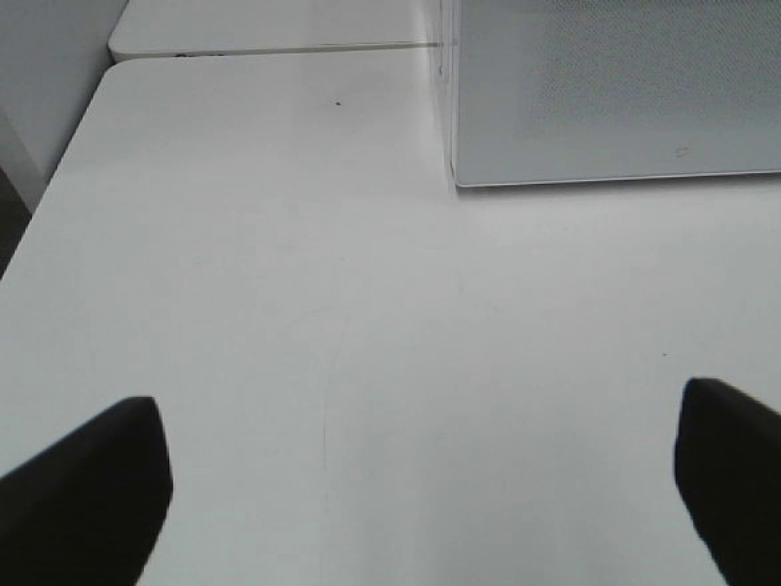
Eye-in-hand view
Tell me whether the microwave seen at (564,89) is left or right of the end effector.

right

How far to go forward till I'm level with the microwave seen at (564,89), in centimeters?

approx. 39.0 cm

